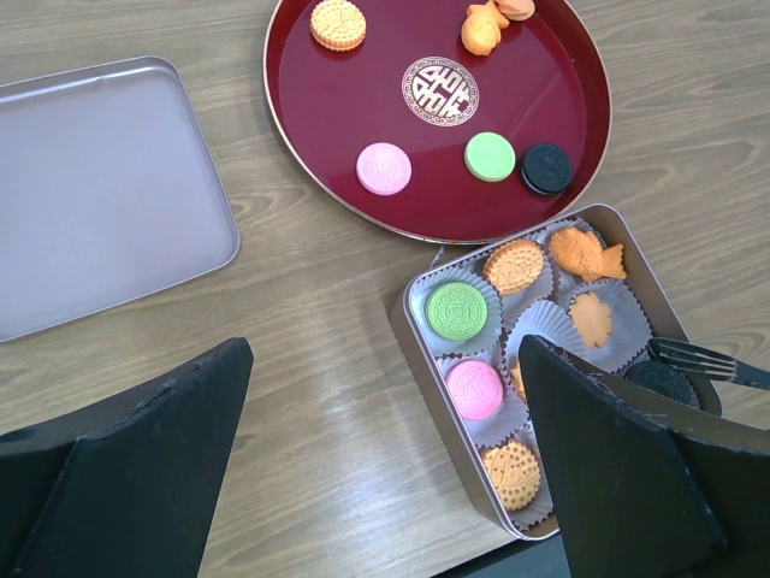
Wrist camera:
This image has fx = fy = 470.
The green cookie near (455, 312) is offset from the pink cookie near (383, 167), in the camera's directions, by 0.054 metres right, 0.115 metres down and 0.026 metres back.
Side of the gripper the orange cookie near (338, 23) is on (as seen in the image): left
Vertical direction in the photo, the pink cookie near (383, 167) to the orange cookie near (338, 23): up.
